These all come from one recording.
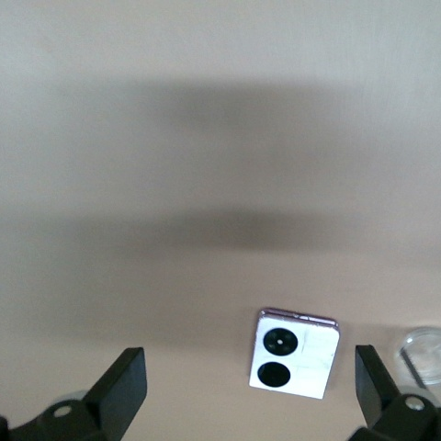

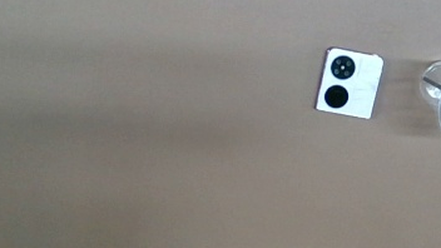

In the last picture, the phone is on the right.
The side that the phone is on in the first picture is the right.
